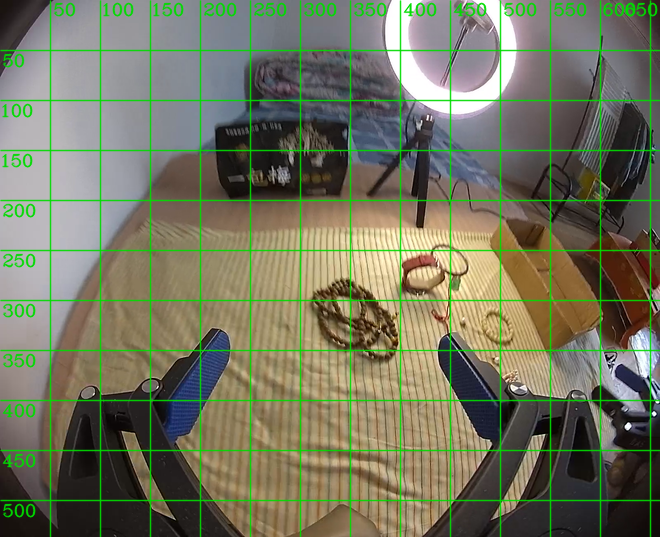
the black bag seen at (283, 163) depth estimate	41 centimeters.
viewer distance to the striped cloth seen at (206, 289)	30 centimeters.
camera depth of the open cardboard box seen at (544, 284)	29 centimeters.
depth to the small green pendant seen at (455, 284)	35 centimeters.
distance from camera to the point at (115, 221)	34 centimeters.
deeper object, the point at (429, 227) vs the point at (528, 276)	The point at (429, 227).
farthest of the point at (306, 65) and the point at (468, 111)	The point at (306, 65).
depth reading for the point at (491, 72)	28 centimeters.
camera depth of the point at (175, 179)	46 centimeters.
